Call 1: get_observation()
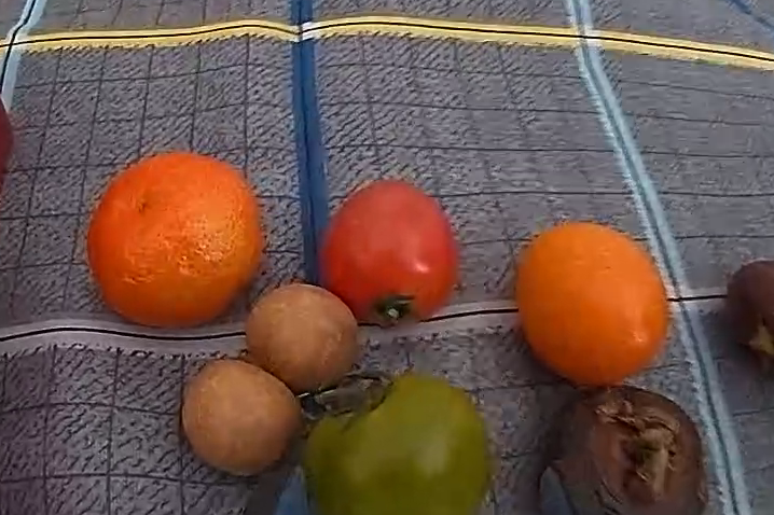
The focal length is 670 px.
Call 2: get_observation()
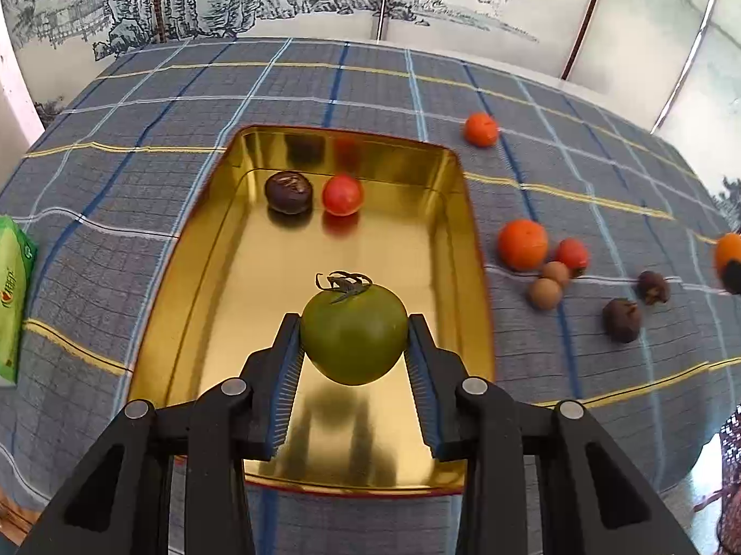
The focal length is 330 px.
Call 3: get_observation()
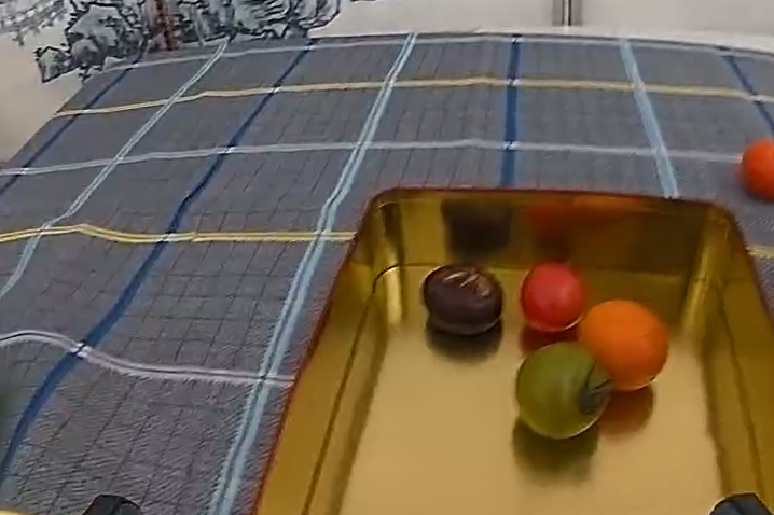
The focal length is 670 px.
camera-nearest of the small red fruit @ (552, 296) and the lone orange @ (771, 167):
small red fruit
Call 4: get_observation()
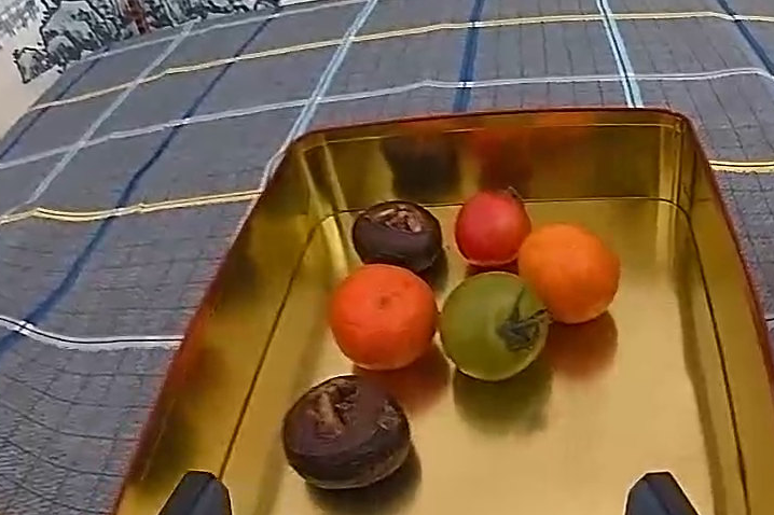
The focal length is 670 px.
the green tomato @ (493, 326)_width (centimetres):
3.6
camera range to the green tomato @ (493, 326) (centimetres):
21.6
